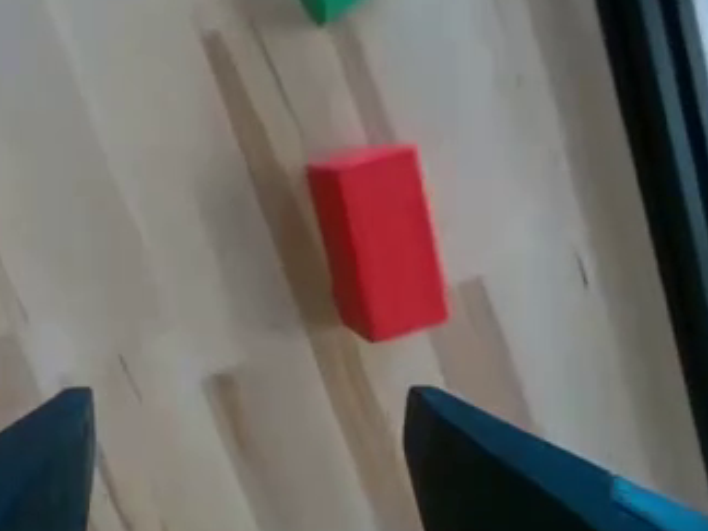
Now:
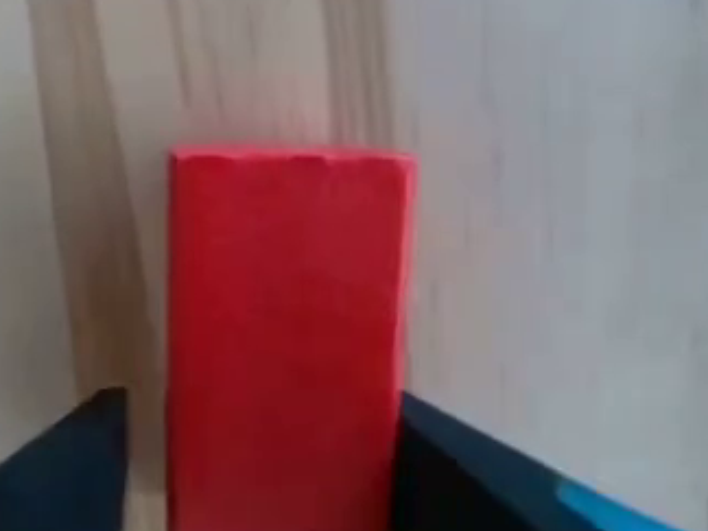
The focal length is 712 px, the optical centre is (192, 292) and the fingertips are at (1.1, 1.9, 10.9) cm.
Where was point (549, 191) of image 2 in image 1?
[467, 139]
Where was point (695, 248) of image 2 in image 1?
[531, 142]
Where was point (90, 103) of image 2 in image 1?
[263, 151]
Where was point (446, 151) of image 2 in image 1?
[419, 136]
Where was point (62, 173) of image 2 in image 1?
[259, 187]
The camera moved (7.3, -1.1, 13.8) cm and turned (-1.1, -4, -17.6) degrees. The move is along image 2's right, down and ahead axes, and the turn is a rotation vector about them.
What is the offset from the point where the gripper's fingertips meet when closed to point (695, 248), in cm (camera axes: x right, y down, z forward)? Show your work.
In image 1: (531, 142)
Lens distortion: small
Without the rotation = (531, 142) rotated by (1.1, 4, 17.6) degrees = (628, 244)
Shift in x = 628 - 695 = -67 px
Pixels from centre = 628 - 192 = 436 px
Depth = (focal length * move right - pixels from centre * move ahead) / shift = (712 * 7.3 - 436 * 13.8) / (-67) = (5197.6 - 6016.8) / (-67) = -819.2 / (-67) = 12.2 cm
Right of the camera = (x - centre x) * depth / focal length = (695 - 192) * 12.2 / 712 = 8.6 cm
Down from the camera = (y - centre y) * depth / focal length = (248 - 292) * 12.2 / 712 = -0.8 cm
From the fingertips = (right, down, depth) - fingertips = (8.6, -0.8, 12.2) - (1.1, 1.9, 10.9) = (7.5, -2.7, 1.3) cm
Is that point where the fingertips would close? no
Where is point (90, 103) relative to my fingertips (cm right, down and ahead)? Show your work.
In image 1: (263, 151)
Lens distortion: small
Without the rotation = (263, 151) rotated by (1.1, 4, 17.6) degrees = (355, 171)
Shift in x = 355 - 90 = 265 px
Pixels from centre = 355 - 192 = 163 px
Depth = (focal length * move right - pixels from centre * move ahead) / shift = (712 * 7.3 - 163 * 13.8) / 265 = (5197.6 - 2249.4) / 265 = 2948.2 / 265 = 11.1 cm
Right of the camera = (x - centre x) * depth / focal length = (90 - 192) * 11.1 / 712 = -1.6 cm
Down from the camera = (y - centre y) * depth / focal length = (103 - 292) * 11.1 / 712 = -2.9 cm
From the fingertips = (right, down, depth) - fingertips = (-1.6, -2.9, 11.1) - (1.1, 1.9, 10.9) = (-2.7, -4.8, 0.2) cm
Is that point where the fingertips would close? no
